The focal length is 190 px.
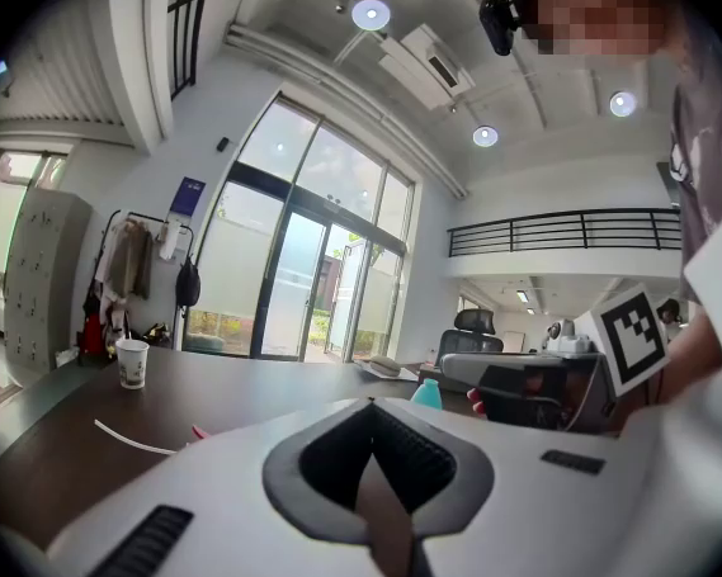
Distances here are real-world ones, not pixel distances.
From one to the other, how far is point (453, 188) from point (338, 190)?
3049 millimetres

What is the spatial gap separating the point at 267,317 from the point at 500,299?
6.228 metres

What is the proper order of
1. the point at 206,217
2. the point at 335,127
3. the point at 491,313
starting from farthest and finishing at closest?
the point at 335,127 → the point at 206,217 → the point at 491,313

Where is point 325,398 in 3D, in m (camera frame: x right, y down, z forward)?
(-0.097, 0.294, 0.461)

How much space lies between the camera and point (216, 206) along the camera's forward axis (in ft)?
6.944

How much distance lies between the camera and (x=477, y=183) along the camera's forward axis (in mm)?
4140

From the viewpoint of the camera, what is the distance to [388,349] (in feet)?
12.326

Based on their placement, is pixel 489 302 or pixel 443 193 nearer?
pixel 443 193

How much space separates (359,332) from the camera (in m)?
3.444

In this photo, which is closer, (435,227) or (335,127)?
(335,127)

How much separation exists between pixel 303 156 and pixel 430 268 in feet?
10.854

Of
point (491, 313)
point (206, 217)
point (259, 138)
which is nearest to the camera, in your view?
point (491, 313)

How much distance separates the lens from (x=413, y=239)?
12.803 feet

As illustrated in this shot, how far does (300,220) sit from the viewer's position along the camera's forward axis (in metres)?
2.839

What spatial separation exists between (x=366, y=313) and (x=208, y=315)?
8.242 feet

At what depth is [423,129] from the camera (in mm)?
3760

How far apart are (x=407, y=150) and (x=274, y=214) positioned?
3.063 meters

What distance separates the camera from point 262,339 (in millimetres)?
2473

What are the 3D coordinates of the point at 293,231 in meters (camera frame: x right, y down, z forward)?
(-1.014, -0.870, 2.784)

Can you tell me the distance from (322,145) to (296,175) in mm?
891

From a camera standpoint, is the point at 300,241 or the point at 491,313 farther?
the point at 300,241

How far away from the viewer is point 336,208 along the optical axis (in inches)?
121.31

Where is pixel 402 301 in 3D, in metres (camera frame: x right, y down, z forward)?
(0.833, 0.249, 3.748)
